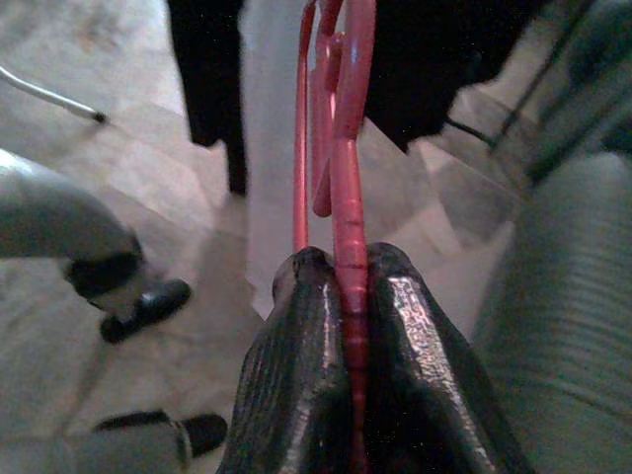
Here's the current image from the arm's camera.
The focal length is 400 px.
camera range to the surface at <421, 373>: 6 centimeters
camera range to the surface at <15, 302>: 75 centimeters
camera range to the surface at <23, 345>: 72 centimeters
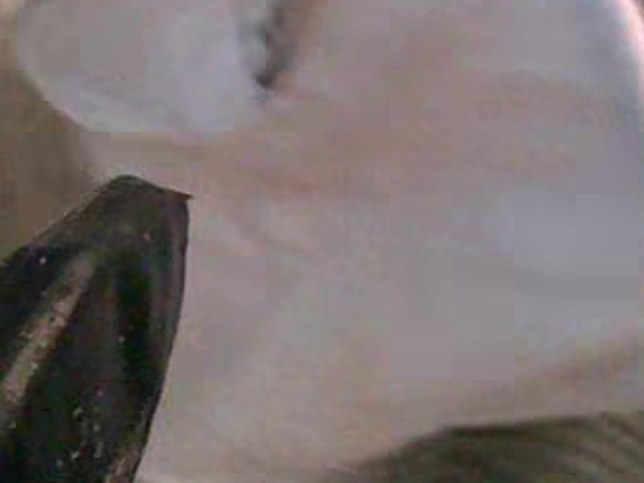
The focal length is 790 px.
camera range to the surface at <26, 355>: 7 centimeters
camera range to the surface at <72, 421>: 7 centimeters
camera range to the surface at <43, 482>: 7 centimeters
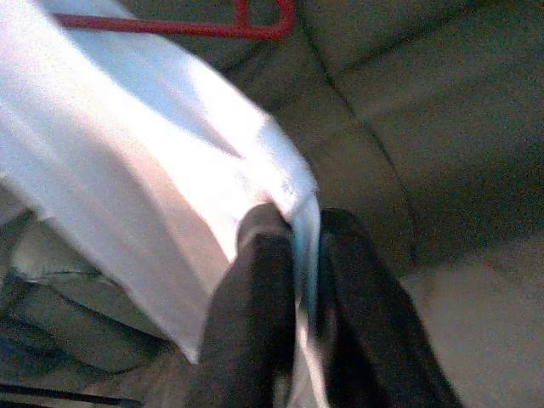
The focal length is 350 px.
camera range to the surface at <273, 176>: 8 centimeters
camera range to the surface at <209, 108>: 10 centimeters
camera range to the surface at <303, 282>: 8 centimeters
